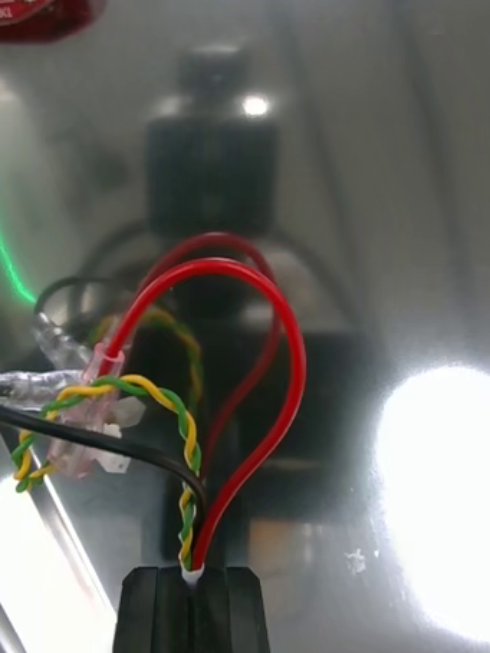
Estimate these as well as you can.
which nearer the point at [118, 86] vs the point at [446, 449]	the point at [118, 86]
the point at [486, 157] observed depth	9.2 centimeters
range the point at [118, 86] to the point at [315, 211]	3.7 centimeters
